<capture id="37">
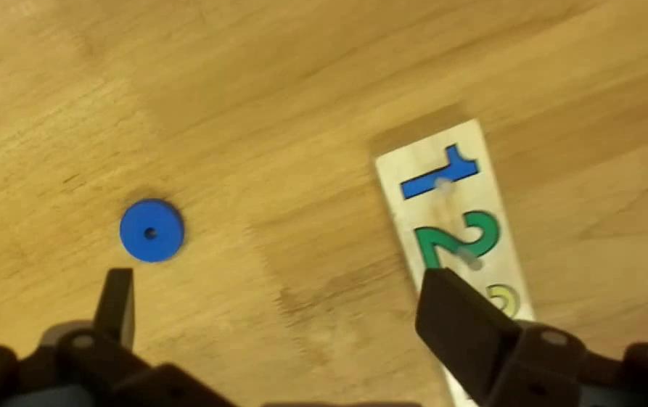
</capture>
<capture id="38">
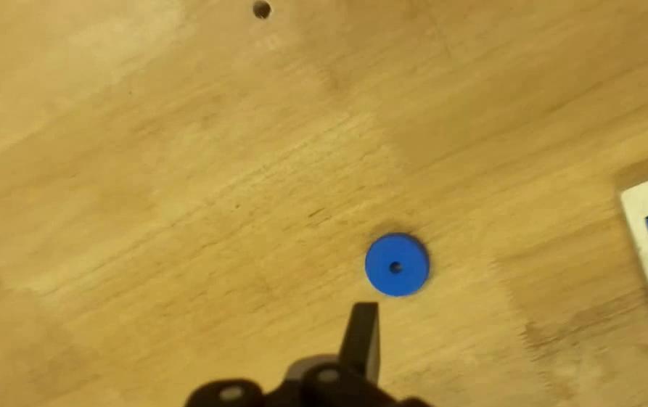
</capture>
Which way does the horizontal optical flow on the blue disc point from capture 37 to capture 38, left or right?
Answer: Right
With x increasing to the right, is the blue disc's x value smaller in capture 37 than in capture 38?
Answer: Yes
